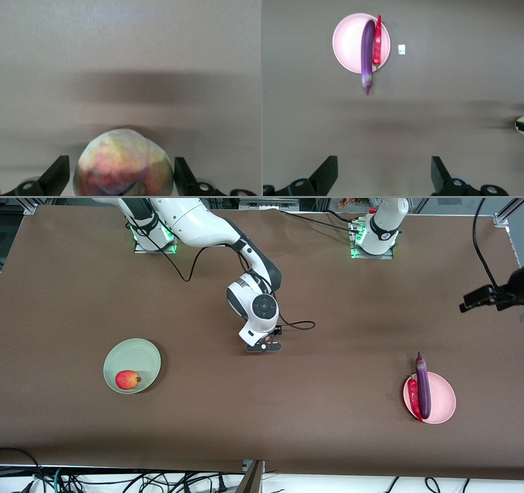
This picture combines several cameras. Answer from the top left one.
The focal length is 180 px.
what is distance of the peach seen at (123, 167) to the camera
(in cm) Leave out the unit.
12.2
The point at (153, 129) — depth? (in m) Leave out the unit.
0.177
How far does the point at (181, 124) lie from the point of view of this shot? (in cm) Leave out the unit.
17.5
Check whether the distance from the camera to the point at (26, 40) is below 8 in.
yes
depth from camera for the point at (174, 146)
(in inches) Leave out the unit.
7.1
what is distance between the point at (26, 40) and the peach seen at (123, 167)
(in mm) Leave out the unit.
132
